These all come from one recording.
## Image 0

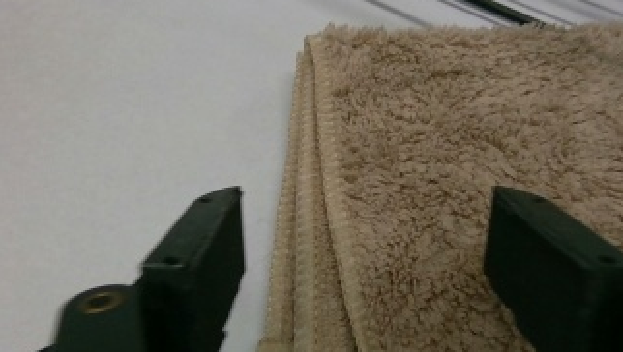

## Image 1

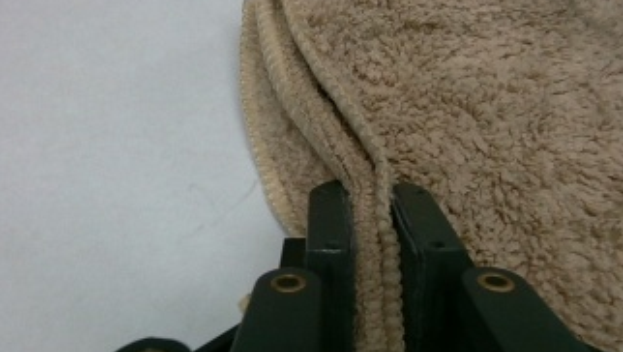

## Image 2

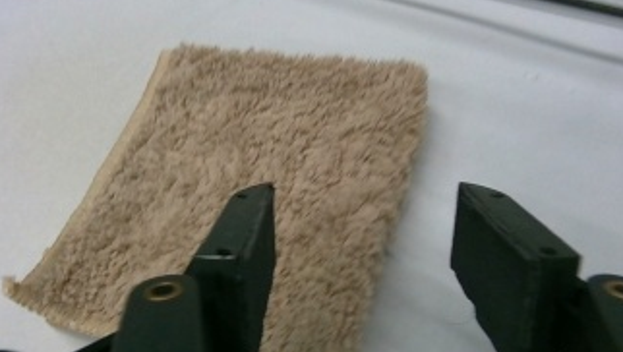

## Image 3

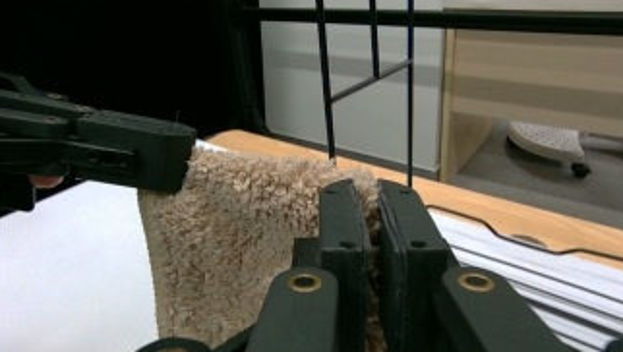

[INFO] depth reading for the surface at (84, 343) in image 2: 15.2 centimetres
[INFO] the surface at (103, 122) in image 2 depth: 21.8 centimetres
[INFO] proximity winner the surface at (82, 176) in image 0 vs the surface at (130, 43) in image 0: the surface at (82, 176) in image 0
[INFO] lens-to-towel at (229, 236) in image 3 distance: 15.0 centimetres
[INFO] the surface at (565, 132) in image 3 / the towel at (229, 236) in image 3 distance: 197.0 centimetres
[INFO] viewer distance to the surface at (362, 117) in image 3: 173.9 centimetres
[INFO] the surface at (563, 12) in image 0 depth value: 18.5 centimetres
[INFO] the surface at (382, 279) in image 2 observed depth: 14.2 centimetres
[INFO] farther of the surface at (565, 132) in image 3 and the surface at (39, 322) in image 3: the surface at (565, 132) in image 3
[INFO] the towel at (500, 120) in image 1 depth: 10.8 centimetres
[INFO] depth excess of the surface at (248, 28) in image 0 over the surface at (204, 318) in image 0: 12.1 centimetres
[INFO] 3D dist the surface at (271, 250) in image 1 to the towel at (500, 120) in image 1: 6.9 centimetres
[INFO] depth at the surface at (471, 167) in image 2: 15.7 centimetres
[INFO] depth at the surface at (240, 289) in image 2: 7.0 centimetres
